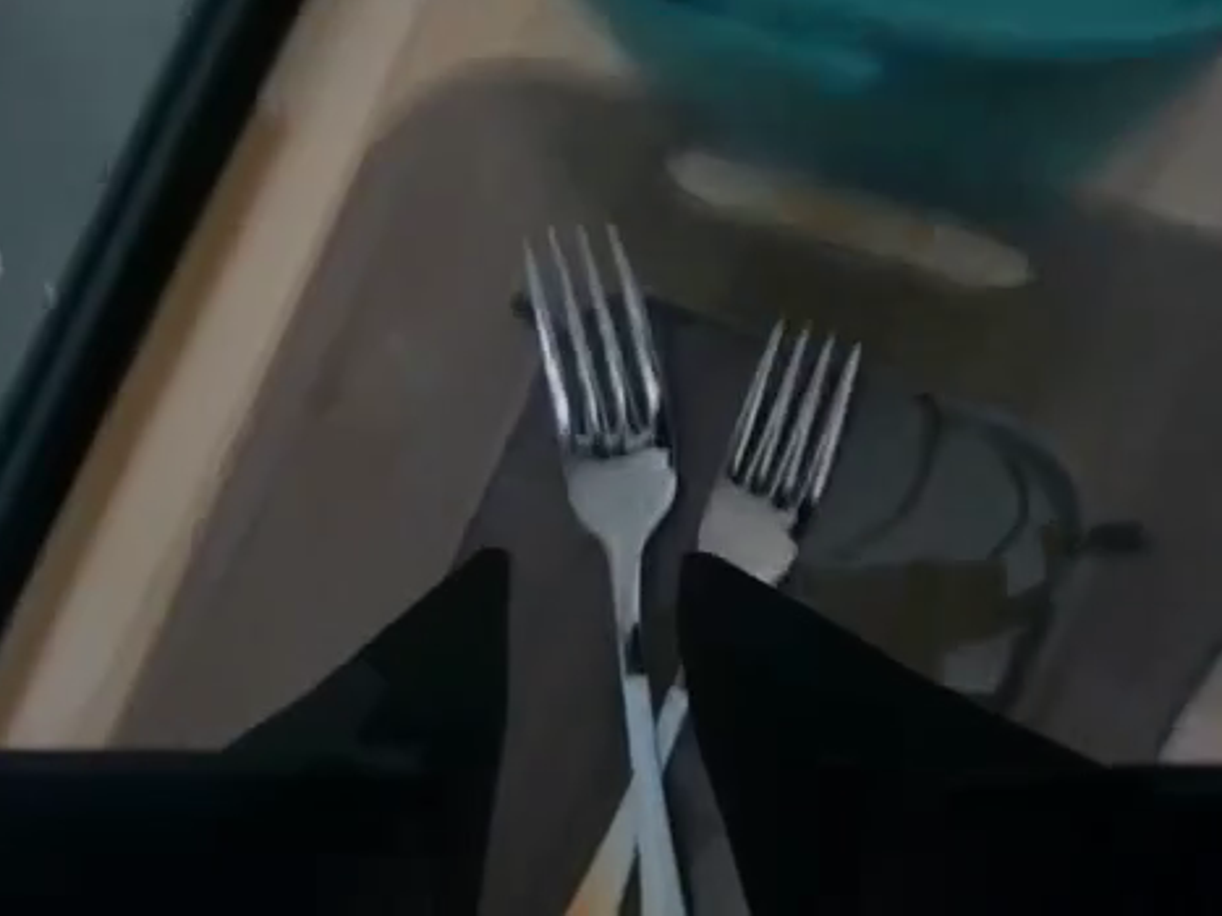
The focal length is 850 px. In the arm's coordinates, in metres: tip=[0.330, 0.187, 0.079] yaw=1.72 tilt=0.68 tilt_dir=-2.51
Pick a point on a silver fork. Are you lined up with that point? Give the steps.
Silver fork: pixel (605, 388)
Going straight down, the gripper lands at: (716, 627)
Offset right in the picture ~ -0.022 m
Offset up in the picture ~ 0.055 m
Picture right, in the arm's axes = (cos(yaw), sin(yaw)) = (cos(1.72), sin(1.72)) = (-0.149, 0.989)
Picture up, in the arm's axes = (-sin(yaw), cos(yaw)) = (-0.989, -0.149)
Move = offset right * picture right + offset up * picture up = -0.022 * (-0.149, 0.989) + 0.055 * (-0.989, -0.149) = (-0.051, -0.030) m
New position = tip + move = (0.330, 0.187) + (-0.051, -0.030) = (0.279, 0.157) m
Distance to move = sqrt((-0.051)**2 + (-0.030)**2) = 0.059 m
Lined up (within 0.02 m)? 0.059 >= 0.02, so no
